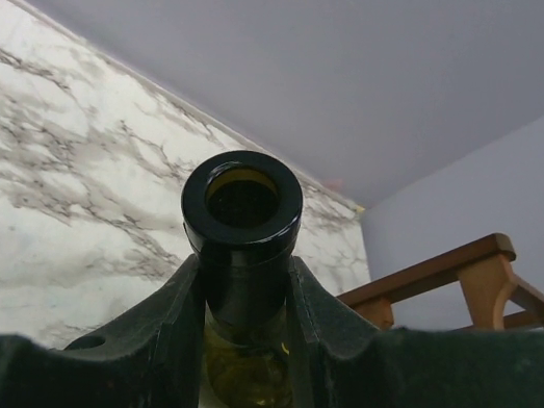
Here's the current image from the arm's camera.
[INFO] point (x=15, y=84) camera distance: 38.6 centimetres
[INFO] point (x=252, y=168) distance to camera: 10.1 centimetres
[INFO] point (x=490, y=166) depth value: 65.8 centimetres
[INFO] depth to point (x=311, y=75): 54.9 centimetres
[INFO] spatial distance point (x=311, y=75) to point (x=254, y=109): 9.6 centimetres
